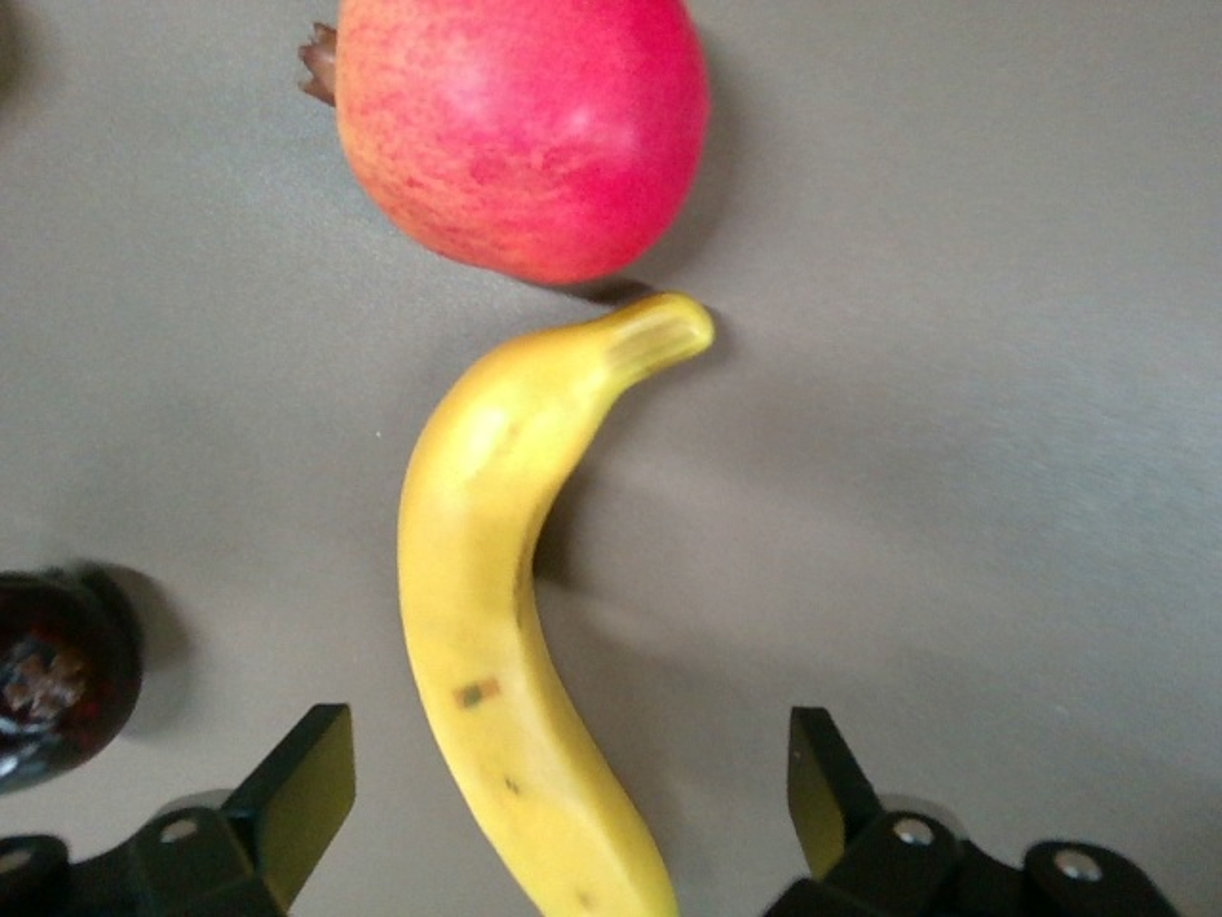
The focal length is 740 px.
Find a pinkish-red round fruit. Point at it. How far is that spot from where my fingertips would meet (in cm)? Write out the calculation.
Where the fingertips would meet: at (570, 746), depth ≈ 16.4 cm
Pinkish-red round fruit: at (516, 125), depth ≈ 13.0 cm
Forward = object depth − fingertip depth = 13.0 − 16.4 = -3.4 cm
Right of the fingertips ≈ -0.7 cm
Down from the fingertips ≈ -12.2 cm
Total distance = √(forward² + right² + down²) = √((-3.4)² + (-0.7)² + (-12.2)²) = 12.7 cm
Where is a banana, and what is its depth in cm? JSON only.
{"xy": [501, 593], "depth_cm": 18.7}
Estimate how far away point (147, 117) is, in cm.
20.8
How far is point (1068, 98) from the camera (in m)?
0.178
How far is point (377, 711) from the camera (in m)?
0.237
